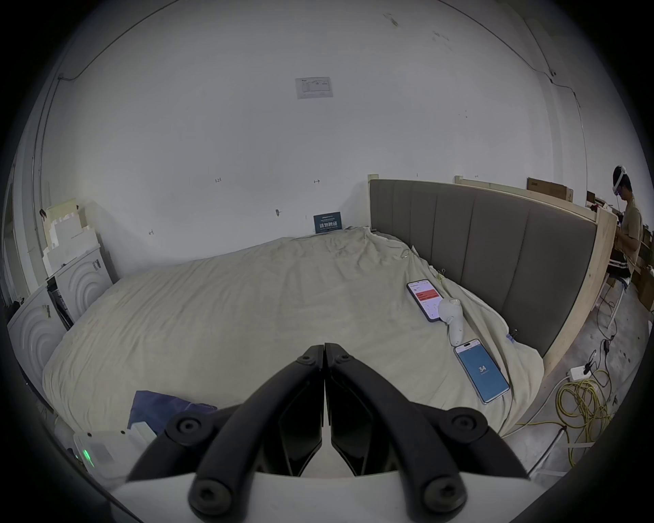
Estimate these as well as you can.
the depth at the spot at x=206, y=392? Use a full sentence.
The z-distance from the camera to the spot at x=206, y=392 is 11.8 in.

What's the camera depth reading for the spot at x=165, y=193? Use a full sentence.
The camera sees the spot at x=165, y=193 at a depth of 37.2 in.

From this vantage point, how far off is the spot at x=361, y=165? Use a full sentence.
In camera coordinates, the spot at x=361, y=165 has a depth of 45.0 in.

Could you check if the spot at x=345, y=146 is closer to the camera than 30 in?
No

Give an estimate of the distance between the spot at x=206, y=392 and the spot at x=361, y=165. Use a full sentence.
Between the spot at x=206, y=392 and the spot at x=361, y=165, the distance is 52.3 in.

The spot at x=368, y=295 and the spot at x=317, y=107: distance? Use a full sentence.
The distance of the spot at x=368, y=295 from the spot at x=317, y=107 is about 44.6 in.

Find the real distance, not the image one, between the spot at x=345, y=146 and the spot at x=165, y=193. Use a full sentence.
Measured in 3D, the distance from the spot at x=345, y=146 to the spot at x=165, y=193 is 48.8 in.

